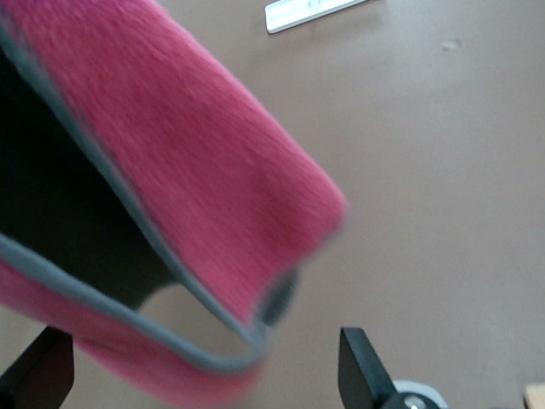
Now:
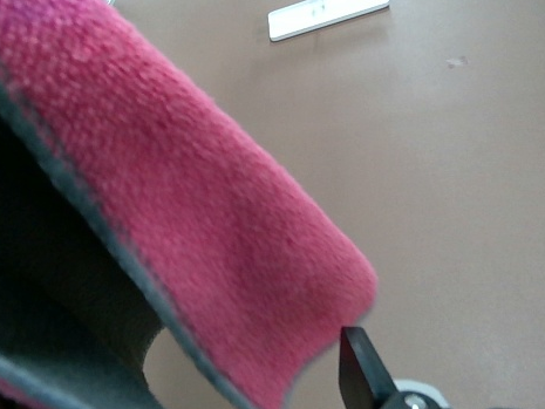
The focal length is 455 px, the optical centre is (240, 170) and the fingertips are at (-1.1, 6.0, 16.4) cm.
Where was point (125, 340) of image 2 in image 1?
[121, 287]
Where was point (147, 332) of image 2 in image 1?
[141, 282]
